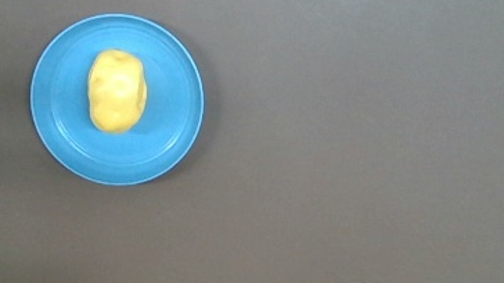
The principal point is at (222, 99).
Where is the potato located with respect to the camera? Answer as x, y, z in inches, with axes x right, y down, z forward.
[-4.5, -0.4, 22.8]

